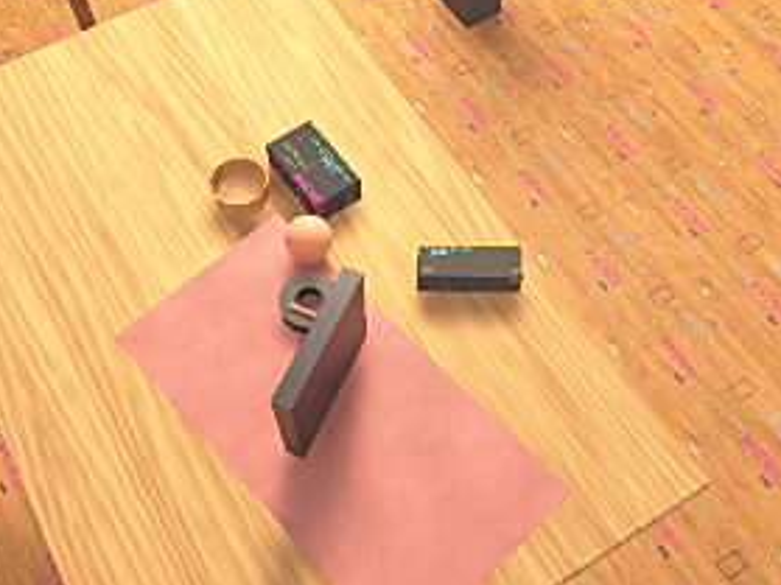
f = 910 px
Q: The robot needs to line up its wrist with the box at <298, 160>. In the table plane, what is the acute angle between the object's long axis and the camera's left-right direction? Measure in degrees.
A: About 54°.
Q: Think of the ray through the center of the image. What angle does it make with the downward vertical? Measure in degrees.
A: About 28°.
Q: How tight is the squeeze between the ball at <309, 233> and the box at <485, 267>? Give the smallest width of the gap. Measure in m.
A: About 0.101 m.
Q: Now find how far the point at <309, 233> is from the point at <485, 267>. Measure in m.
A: About 0.206 m.
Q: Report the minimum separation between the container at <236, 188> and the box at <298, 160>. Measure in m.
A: About 0.018 m.
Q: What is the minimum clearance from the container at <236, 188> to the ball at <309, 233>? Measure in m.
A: About 0.059 m.
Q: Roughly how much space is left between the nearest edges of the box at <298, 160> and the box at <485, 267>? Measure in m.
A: About 0.113 m.
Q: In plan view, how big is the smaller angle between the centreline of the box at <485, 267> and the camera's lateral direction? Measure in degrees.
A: About 1°.
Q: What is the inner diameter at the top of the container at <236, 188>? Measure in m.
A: About 0.068 m.
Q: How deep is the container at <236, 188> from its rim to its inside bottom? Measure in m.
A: About 0.028 m.
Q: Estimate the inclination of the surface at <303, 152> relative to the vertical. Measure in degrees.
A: About 90°.
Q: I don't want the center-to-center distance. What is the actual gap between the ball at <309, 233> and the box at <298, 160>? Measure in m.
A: About 0.012 m.
